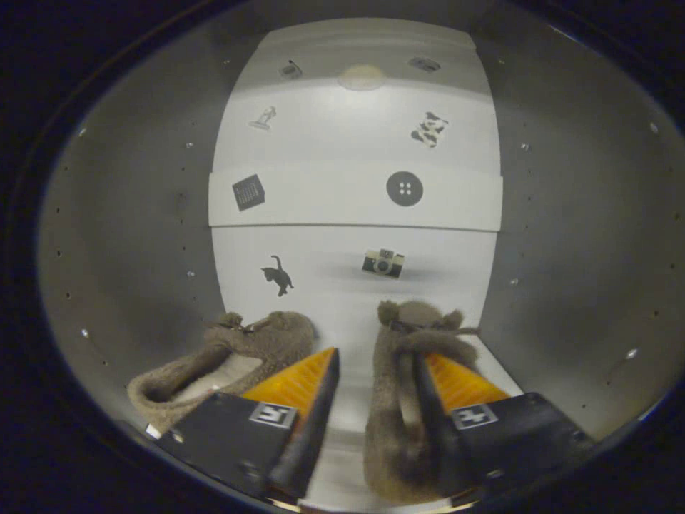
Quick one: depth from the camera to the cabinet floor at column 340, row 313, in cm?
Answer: approx. 26.6 centimeters
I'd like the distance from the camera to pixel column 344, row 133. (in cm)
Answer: approx. 21.5 centimeters
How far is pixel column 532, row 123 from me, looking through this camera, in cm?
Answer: approx. 12.3 centimeters
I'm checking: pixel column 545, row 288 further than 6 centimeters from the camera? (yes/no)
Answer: yes
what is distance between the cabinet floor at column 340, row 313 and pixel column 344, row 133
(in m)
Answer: approx. 0.236 meters
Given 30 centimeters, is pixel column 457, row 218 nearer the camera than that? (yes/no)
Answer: yes
